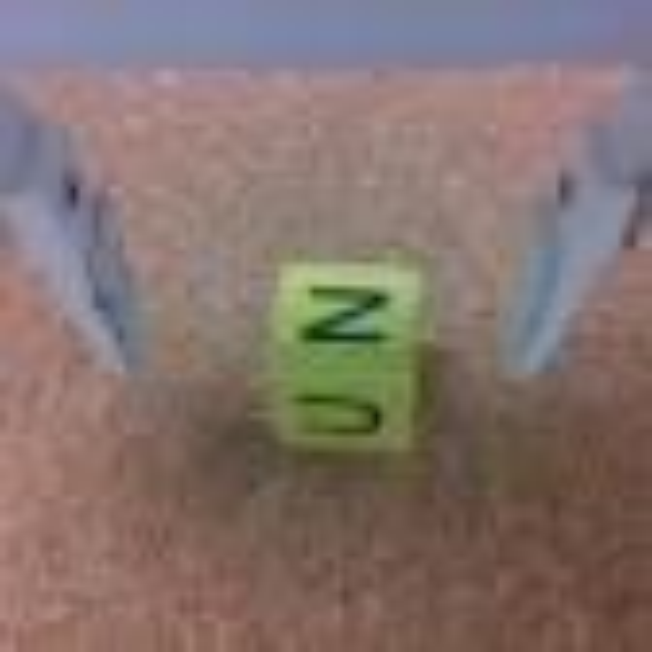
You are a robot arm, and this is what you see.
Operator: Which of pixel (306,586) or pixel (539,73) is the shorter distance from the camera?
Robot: Should be pixel (306,586).
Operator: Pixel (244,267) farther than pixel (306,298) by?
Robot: Something like 0.053 m.
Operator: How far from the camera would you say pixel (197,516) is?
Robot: Approximately 0.190 m.
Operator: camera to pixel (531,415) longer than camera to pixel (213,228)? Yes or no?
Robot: No.
